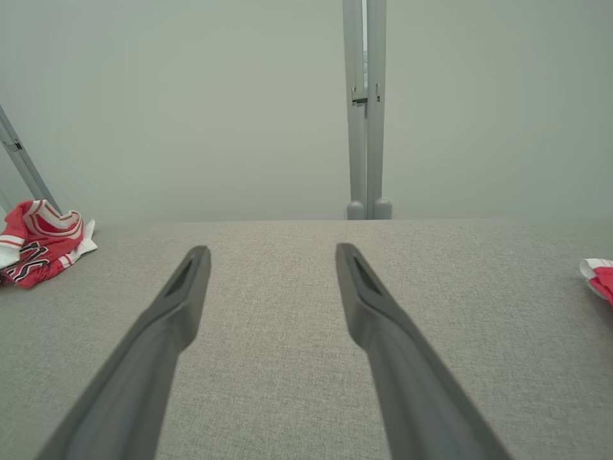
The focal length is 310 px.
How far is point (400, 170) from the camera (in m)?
0.679
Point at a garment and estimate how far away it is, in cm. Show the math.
Pixel: (44, 240)
Edges: (6, 227), (40, 280)
Size in the image = sqrt((40 - 6)**2 + (280 - 227)**2) = 63 px
Actual size ~ 9.0 cm
Distance from the camera = focal length * actual size / size in the image = 310 * 9.0 / 63 = 44.3 cm
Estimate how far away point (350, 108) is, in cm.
63.8
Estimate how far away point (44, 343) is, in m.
0.348
